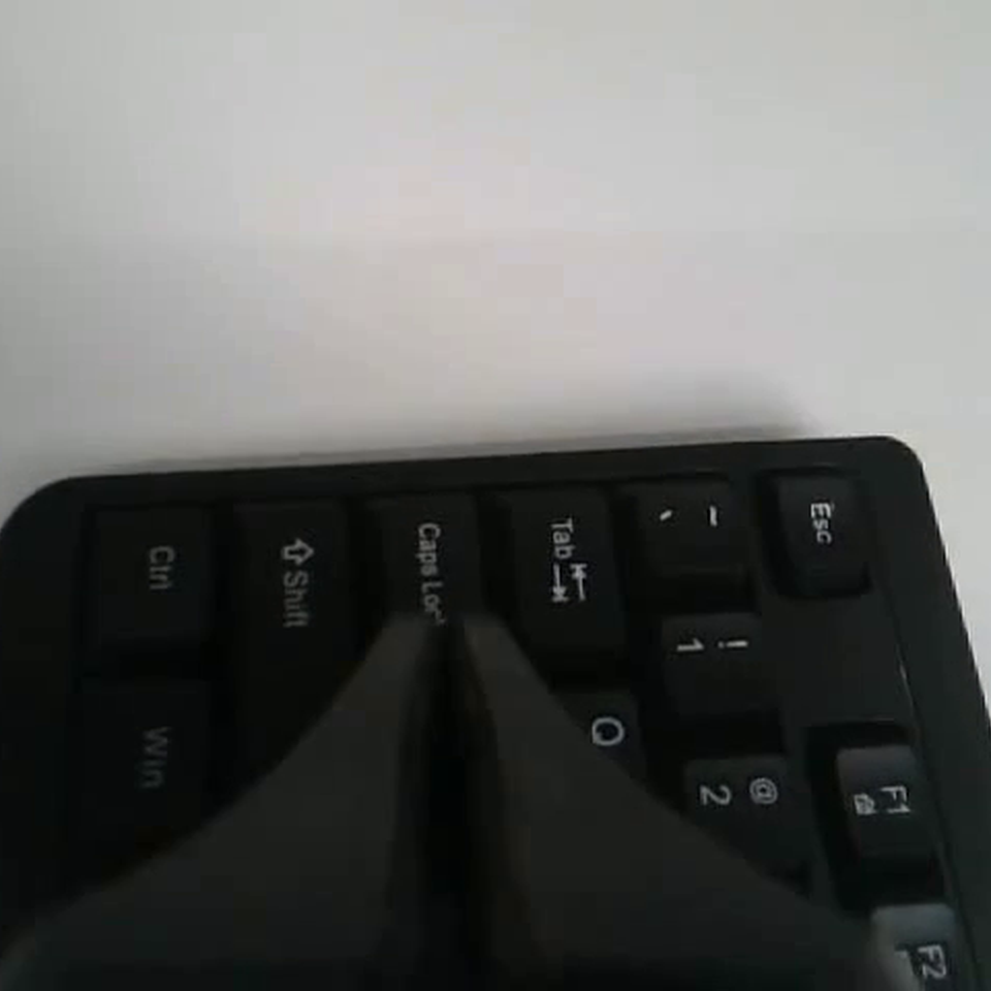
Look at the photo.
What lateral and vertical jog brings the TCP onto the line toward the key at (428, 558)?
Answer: left by 2 millimetres / up by 10 millimetres
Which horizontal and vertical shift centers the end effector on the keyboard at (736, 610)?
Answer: right by 41 millimetres / up by 3 millimetres
